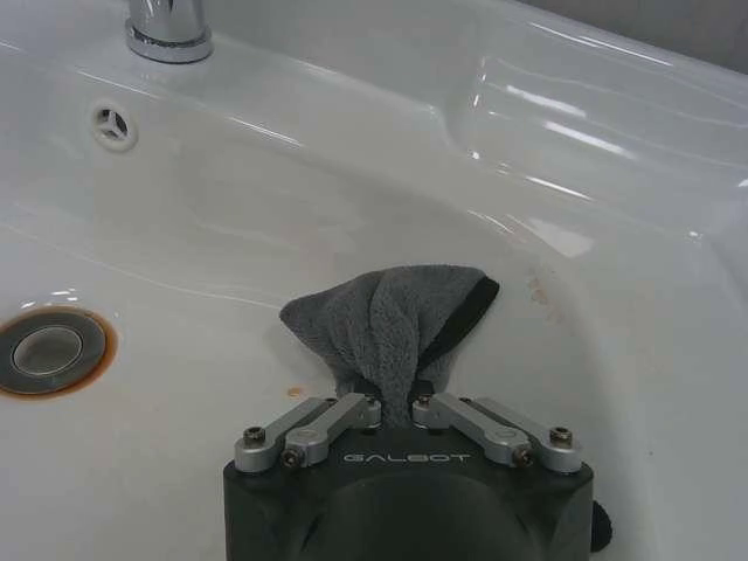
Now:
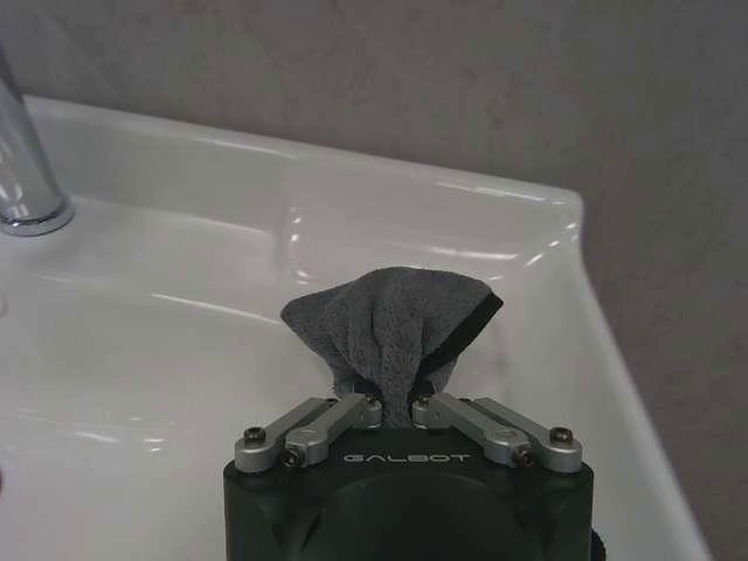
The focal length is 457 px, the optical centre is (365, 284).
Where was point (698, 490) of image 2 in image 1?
out of view
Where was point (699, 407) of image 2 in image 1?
out of view
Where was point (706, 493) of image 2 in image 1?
out of view
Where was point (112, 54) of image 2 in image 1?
out of view
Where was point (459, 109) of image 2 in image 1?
out of view
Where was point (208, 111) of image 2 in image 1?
out of view
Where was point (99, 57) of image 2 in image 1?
out of view
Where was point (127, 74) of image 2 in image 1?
out of view
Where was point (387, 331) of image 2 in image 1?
moved
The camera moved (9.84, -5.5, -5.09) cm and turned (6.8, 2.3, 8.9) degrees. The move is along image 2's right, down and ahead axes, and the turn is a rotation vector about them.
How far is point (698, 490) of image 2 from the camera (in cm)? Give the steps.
Same point in image 1: out of view, so can't triangulate
Depth ≈ 59.4 cm
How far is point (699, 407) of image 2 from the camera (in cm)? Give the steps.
Same point in image 1: out of view, so can't triangulate
Depth ≈ 49.9 cm
